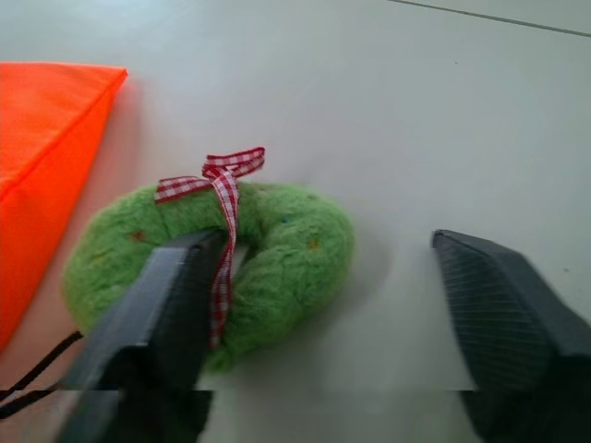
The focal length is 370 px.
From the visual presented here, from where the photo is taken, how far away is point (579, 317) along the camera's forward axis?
2.43 inches

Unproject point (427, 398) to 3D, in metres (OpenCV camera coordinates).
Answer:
(0.031, 0.040, 0.082)

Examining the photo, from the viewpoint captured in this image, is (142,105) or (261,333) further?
(142,105)

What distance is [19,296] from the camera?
10.6 cm

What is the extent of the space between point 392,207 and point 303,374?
0.190 feet

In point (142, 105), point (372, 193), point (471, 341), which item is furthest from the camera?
point (142, 105)

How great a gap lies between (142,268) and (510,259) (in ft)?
0.277

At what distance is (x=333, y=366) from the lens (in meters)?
0.088

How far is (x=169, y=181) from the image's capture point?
0.098 meters

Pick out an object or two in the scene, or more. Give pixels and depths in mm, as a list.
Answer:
- green wreath-shaped tag (292, 263): 92 mm

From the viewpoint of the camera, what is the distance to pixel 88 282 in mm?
89

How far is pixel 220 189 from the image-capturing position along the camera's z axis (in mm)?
95

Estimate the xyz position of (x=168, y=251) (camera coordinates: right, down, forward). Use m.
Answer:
(-0.027, 0.007, 0.079)

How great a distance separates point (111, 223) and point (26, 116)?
0.069 m

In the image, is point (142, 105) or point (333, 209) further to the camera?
point (142, 105)

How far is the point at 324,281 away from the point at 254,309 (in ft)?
0.062

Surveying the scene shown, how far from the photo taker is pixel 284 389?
0.086 m

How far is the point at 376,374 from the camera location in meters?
0.086
